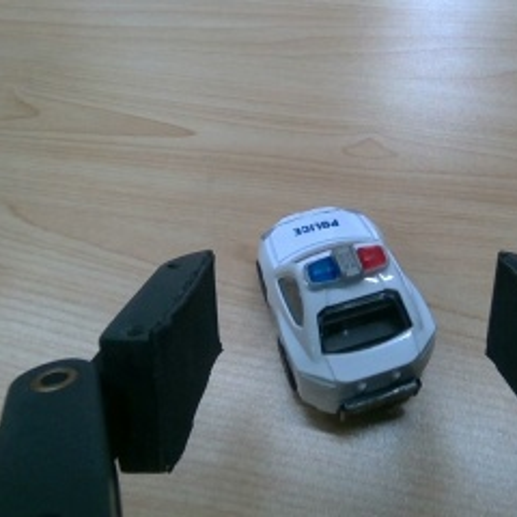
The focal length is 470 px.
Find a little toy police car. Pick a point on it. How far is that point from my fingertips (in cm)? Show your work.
Where the fingertips would meet: pixel (350, 285), depth ≈ 11.2 cm
Little toy police car: pixel (341, 296), depth ≈ 11.7 cm
Ahead = object depth - fingertip depth = 11.7 - 11.2 = 0.5 cm
Right of the fingertips ≈ -0.2 cm
Down from the fingertips ≈ 0.3 cm
Total distance = sqrt(ahead^2 + right^2 + down^2) = sqrt(0.5^2 + (-0.2)^2 + 0.3^2) = 0.6 cm
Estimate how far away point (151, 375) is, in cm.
6.8
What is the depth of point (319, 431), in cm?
13.3
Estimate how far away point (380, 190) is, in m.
0.180
